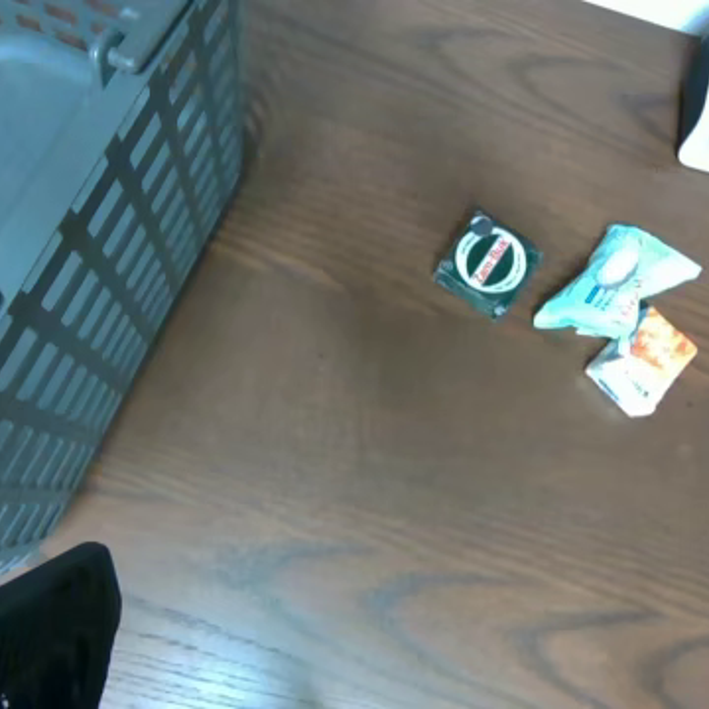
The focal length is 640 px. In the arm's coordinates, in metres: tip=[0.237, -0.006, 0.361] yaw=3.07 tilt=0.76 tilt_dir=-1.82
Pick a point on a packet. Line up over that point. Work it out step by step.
Packet: pixel (639, 266)
Where the gripper would land: (329, 553)
Error right in the picture ≈ 0.224 m
Error up in the picture ≈ 0.215 m
Picture right, in the arm's axes = (cos(yaw), sin(yaw)) = (cos(3.07), sin(3.07)) = (-0.997, 0.072)
Picture up, in the arm's axes = (-sin(yaw), cos(yaw)) = (-0.072, -0.997)
Move = error right × picture right + error up × picture up = 0.224 × (-0.997, 0.072) + 0.215 × (-0.072, -0.997) = (-0.239, -0.198) m
Target = tip + move = (0.237, -0.006) + (-0.239, -0.198) = (-0.002, -0.204) m
Distance to move = √((-0.239)² + (-0.198)²) = 0.310 m
Lined up to begin with (within 0.02 m)? 0.310 ≥ 0.02, so no
